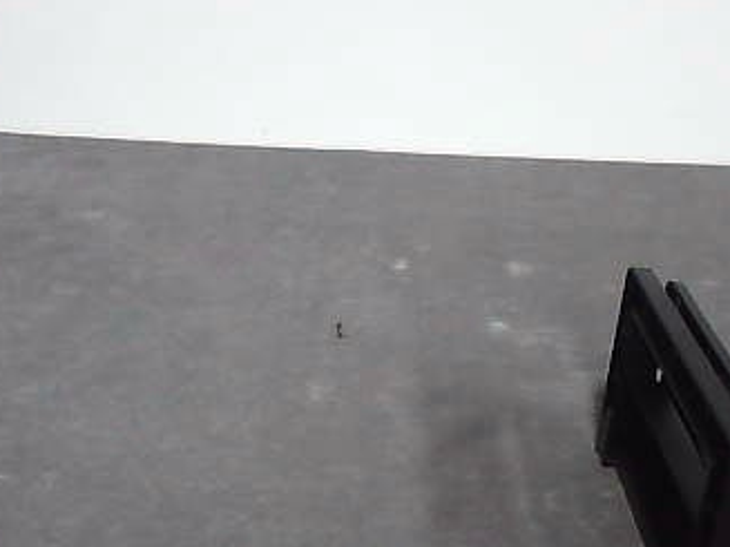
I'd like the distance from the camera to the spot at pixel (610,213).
approximately 643 mm

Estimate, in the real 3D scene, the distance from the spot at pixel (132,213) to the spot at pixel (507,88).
approximately 283 mm

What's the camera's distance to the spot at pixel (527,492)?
approximately 369 mm

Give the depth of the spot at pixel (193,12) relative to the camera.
approximately 714 mm

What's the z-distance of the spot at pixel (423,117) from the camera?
approximately 739 mm

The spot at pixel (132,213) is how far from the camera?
approximately 613 mm

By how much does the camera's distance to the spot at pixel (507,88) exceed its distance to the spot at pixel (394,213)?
approximately 101 mm

